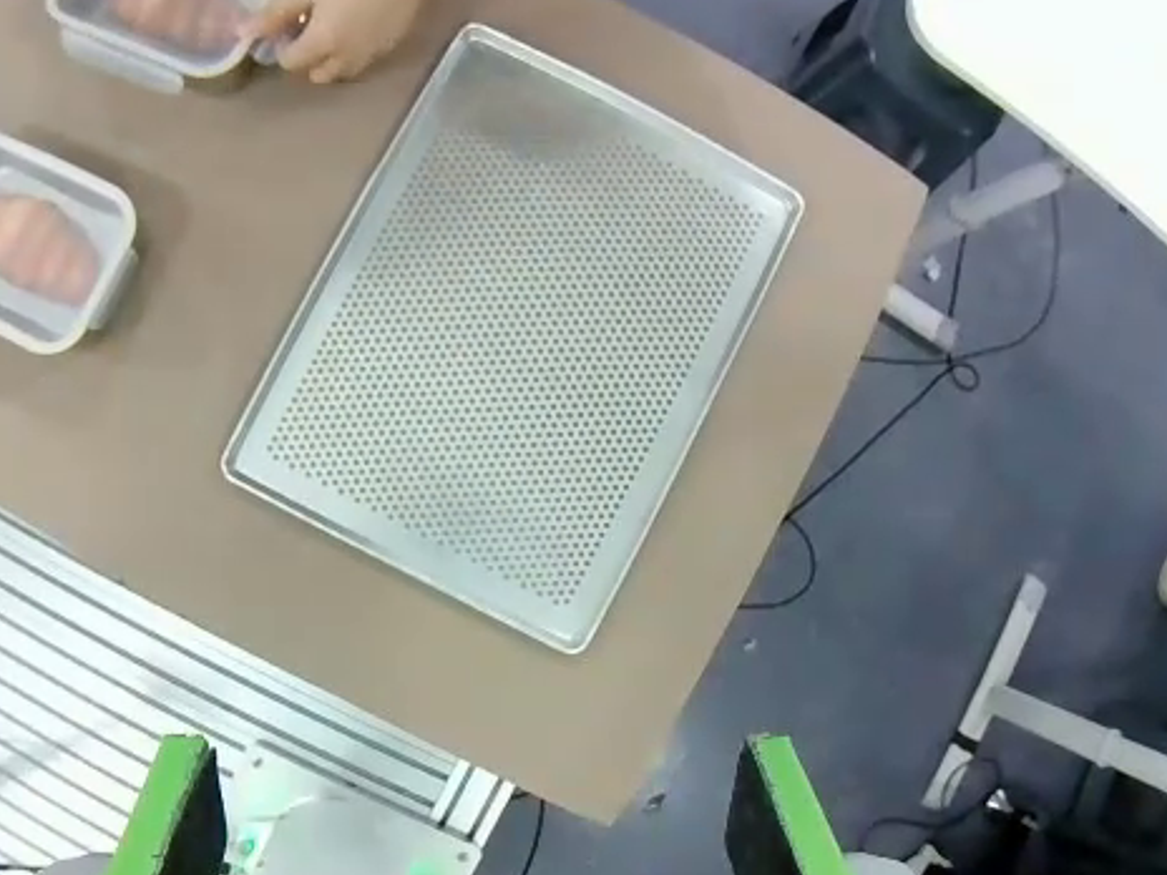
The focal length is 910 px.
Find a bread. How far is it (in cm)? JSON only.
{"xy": [36, 247], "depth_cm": 62.6}
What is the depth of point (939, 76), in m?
1.143
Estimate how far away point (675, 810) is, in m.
1.612
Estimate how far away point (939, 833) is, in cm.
161.9
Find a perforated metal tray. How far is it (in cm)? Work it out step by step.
Pixel: (484, 396)
Opposite edges: (337, 240), (696, 428)
Span in pixels = sqrt((696 - 337)^2 + (428 - 240)^2) = 405 px
Actual span ≈ 30.8 cm
Depth = focal length * actual span / span in pixels = 910 * 30.8 / 405 = 69.2 cm
